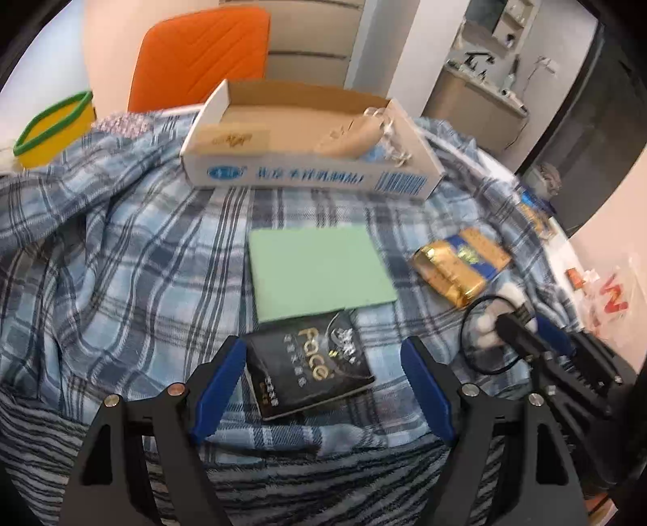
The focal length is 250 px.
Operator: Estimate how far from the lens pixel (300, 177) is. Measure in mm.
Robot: 204
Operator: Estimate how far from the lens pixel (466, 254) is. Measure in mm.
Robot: 180
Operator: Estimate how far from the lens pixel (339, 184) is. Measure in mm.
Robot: 216
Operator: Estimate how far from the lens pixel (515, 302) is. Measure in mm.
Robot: 134
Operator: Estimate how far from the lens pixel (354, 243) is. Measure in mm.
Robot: 193
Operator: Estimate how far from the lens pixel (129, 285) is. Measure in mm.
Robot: 140
